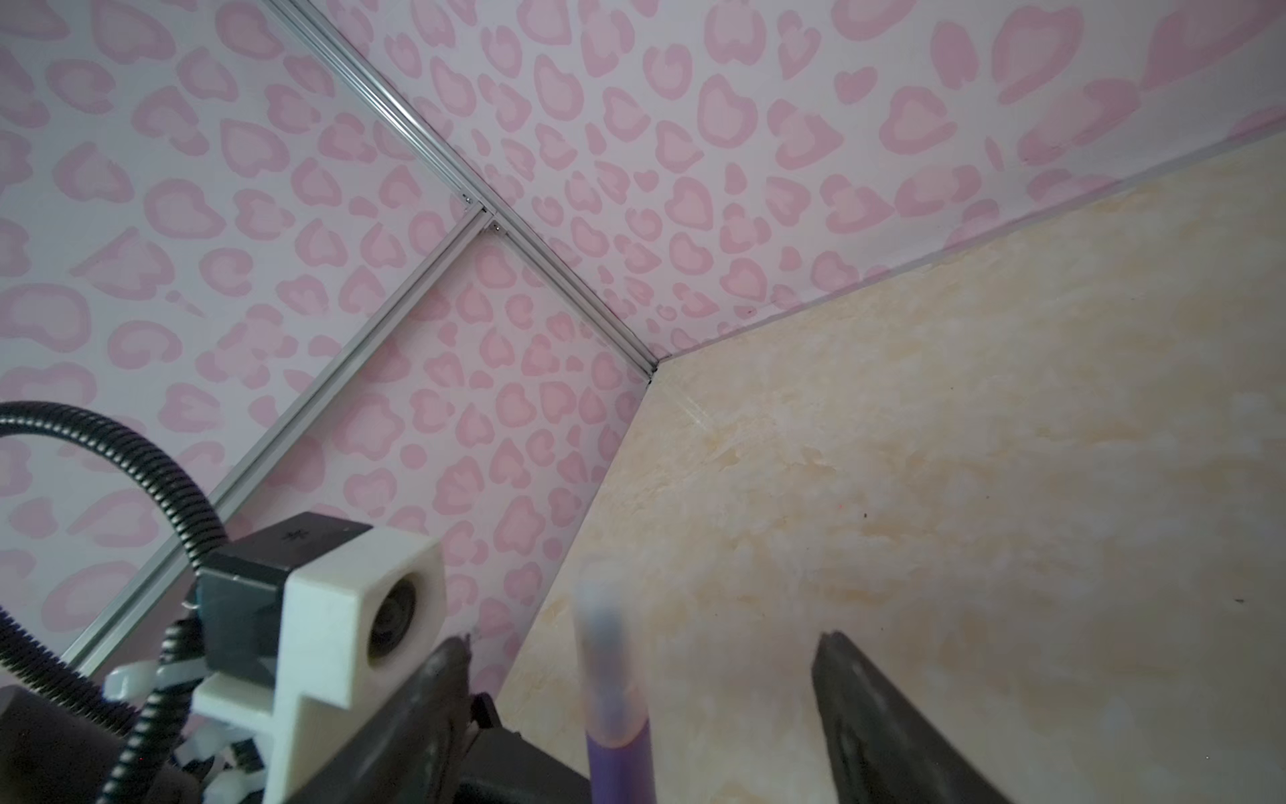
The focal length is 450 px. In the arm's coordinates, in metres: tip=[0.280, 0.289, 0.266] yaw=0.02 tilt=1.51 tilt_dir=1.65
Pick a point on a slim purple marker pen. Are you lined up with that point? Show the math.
Slim purple marker pen: at (618, 732)
Going straight down, the gripper lands: below the image
Gap right in the image ≈ -0.013 m
Gap up in the image ≈ -0.006 m, ignoring height (the point only appears above the landing spot because of the viewpoint)
Image right, in the arm's axes = (cos(yaw), sin(yaw)) = (cos(0.02), sin(0.02)) = (1.000, 0.020)
Image up, in the arm's axes = (-sin(yaw), cos(yaw)) = (-0.020, 1.000)
Move = gap right × image right + gap up × image up = -0.013 × (1.000, 0.020) + (-0.006) × (-0.020, 1.000) = (-0.013, -0.006) m
Goal = tip + move = (0.280, 0.289) + (-0.013, -0.006) = (0.267, 0.283) m
Length of the move = √((-0.013)² + (-0.006)²) = 0.014 m
Lined up (within 0.02 m)? 0.014 < 0.02, so yes
